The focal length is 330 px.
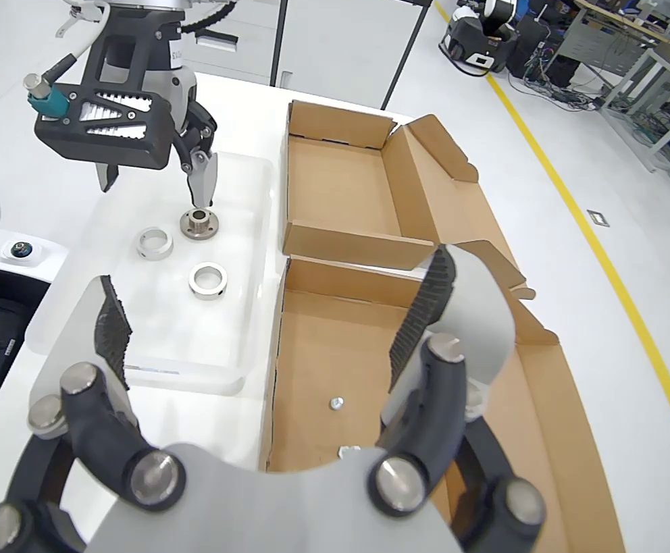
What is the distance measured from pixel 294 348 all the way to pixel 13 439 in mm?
296

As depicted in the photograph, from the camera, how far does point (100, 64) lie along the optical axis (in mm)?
157

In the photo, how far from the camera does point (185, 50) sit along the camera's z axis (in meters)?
0.877

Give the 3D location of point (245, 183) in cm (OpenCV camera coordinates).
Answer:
(-14.0, -13.9, 46.8)

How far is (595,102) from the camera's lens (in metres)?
3.589

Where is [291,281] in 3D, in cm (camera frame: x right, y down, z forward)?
(-6.4, 0.7, 42.6)

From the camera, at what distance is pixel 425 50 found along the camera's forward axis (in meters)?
3.117

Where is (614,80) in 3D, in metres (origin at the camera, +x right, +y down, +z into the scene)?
(3.541, -2.458, 4.223)

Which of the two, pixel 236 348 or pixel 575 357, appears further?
pixel 575 357

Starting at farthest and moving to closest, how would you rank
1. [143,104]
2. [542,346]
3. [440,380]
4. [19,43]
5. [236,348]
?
[19,43] > [542,346] > [236,348] > [143,104] > [440,380]

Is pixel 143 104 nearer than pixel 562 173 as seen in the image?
Yes

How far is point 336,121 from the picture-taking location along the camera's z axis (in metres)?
0.629

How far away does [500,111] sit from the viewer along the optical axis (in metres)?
2.790

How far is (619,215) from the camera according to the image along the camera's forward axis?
236.6cm

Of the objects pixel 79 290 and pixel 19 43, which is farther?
pixel 19 43

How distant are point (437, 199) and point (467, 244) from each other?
0.459 ft

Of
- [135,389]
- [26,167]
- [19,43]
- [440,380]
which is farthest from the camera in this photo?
[19,43]

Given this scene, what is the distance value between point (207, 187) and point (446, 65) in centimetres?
353.4

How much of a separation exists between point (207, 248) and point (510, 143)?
2697 millimetres

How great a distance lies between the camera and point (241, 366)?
1.207ft

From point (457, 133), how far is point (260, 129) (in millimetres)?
2127

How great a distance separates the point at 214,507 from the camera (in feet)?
0.173

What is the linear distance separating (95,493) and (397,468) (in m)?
0.350
